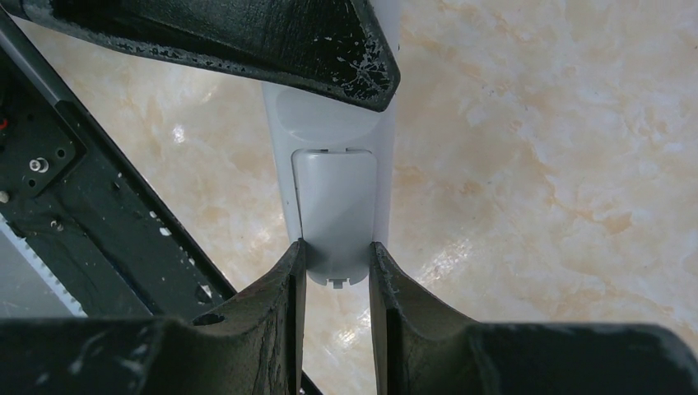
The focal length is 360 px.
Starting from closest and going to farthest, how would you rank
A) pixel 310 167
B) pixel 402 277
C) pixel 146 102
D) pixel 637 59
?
pixel 402 277 → pixel 310 167 → pixel 637 59 → pixel 146 102

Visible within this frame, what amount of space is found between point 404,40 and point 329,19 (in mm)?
204

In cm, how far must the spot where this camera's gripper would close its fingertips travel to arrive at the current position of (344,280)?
1.4

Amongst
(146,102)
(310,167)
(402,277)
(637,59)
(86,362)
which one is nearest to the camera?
(86,362)

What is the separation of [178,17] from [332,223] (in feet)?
0.273

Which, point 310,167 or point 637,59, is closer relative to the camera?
point 310,167

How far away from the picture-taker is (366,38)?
89 millimetres

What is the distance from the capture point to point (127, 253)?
0.314 m

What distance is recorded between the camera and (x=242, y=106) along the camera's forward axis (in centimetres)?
28.9

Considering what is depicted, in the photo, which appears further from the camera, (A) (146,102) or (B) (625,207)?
(A) (146,102)

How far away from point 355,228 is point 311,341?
20.4 centimetres

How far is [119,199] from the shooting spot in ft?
1.017

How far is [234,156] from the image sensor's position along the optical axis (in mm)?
295

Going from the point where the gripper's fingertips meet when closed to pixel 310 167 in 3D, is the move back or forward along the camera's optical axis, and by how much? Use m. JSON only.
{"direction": "back", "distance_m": 0.022}

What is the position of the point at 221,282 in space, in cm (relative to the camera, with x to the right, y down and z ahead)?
(-11.2, 7.3, 31.1)

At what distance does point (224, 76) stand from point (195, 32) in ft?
0.730

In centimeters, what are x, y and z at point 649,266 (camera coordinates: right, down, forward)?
(22.9, 5.1, 26.8)

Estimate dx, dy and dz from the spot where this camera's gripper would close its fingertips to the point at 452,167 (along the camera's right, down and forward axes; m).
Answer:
(0.084, -0.046, 0.127)

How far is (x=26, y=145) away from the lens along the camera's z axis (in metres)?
0.306

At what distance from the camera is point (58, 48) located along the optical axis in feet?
0.992

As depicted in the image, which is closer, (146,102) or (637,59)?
(637,59)

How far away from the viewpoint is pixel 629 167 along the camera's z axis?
0.857 feet

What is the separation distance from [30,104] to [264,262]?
242 mm

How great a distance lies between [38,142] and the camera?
30.4cm

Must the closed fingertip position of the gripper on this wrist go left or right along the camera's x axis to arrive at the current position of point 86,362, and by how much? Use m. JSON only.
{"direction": "left", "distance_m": 0.019}

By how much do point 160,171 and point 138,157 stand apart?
0.075ft

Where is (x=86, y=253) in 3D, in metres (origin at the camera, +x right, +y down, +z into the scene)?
(-0.234, 0.048, 0.314)
